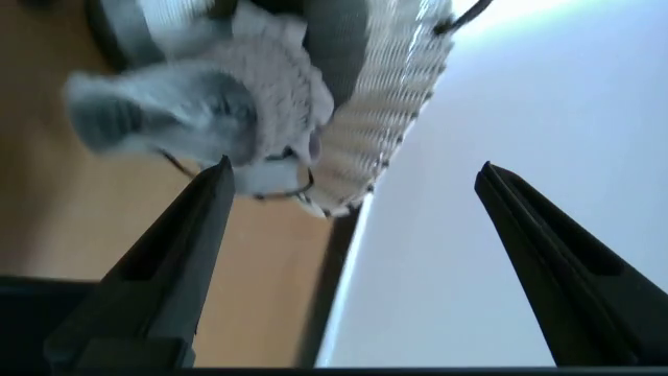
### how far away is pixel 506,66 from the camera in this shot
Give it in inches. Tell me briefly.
In camera coordinates, pixel 506,66 has a depth of 28.4 inches.

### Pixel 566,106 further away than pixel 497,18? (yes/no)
No

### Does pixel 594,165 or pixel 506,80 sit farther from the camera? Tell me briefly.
Comparing pixel 506,80 and pixel 594,165, the more distant object is pixel 506,80.

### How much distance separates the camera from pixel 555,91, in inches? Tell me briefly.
From the lens, pixel 555,91 is about 25.4 inches away.

